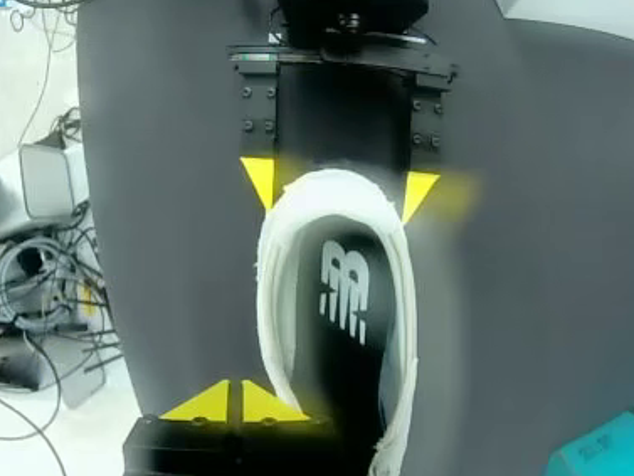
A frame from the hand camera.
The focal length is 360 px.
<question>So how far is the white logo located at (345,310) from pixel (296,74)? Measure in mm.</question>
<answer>165 mm</answer>
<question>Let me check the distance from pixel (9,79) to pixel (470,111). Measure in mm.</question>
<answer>1686 mm</answer>
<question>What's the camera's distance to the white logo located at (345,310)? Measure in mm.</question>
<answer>205 mm</answer>
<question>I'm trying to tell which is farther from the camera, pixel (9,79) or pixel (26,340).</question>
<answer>pixel (9,79)</answer>
